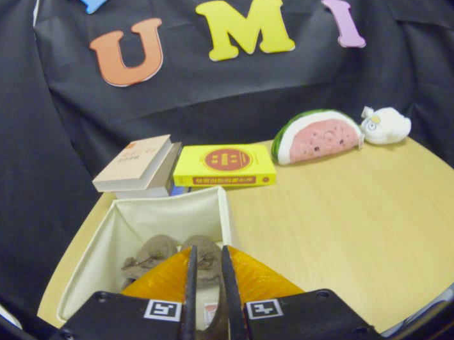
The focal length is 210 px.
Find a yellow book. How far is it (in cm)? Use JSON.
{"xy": [212, 164], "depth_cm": 54.2}
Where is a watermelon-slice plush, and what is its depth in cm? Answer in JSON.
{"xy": [320, 134], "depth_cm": 53.0}
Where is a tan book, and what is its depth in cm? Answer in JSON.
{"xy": [129, 171], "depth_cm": 49.8}
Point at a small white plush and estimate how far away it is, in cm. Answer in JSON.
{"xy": [385, 126], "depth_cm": 48.9}
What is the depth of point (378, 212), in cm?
31.8
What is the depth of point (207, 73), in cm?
74.8
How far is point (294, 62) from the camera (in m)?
0.706
